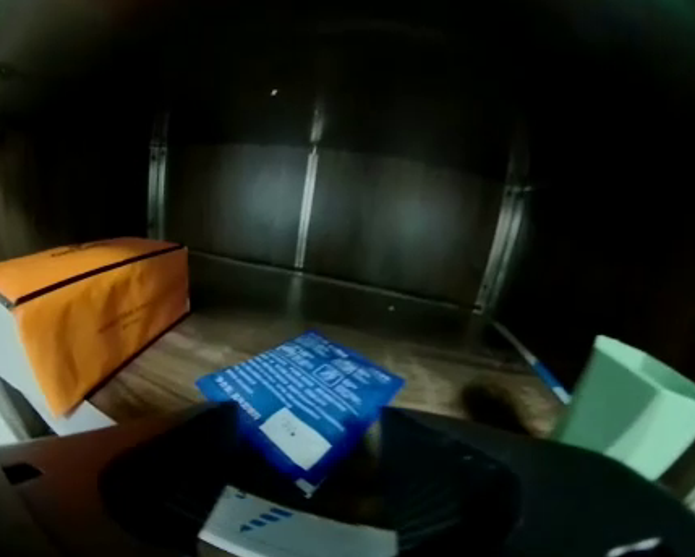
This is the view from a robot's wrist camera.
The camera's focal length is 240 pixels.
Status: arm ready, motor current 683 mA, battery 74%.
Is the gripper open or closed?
It looks open.
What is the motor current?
683 mA
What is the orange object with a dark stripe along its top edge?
It is a box.
Check: the blue packet near (302,389) nearer than 91 millimetres to camera?
nope
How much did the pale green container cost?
I can't tell the container's price from the photo.
depth of the spot at (149,204)
A rough figure will do. Write numbers in words.
four hundred forty-one millimetres
Estimate the true distance between the spot at (305,423) and the spot at (144,301). A rough figure will do. Write numbers in words.
one hundred forty-seven millimetres
